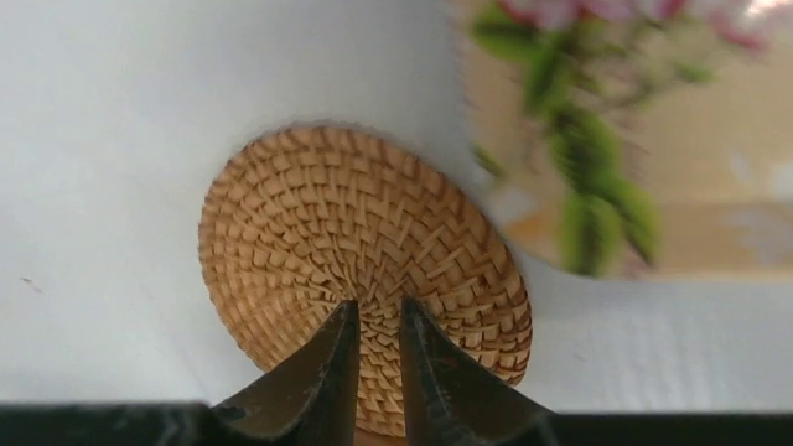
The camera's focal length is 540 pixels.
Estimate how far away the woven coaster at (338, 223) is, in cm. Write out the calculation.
Real span ≈ 10.5 cm
Edge pixels: (212, 187), (523, 372)
Span in pixels = sqrt((523 - 212)^2 + (372 - 187)^2) = 362 px
Distance = focal length * real span / span in pixels = 540 * 10.5 / 362 = 15.7 cm
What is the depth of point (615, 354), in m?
0.14
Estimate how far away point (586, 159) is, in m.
0.11
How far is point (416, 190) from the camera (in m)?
0.13
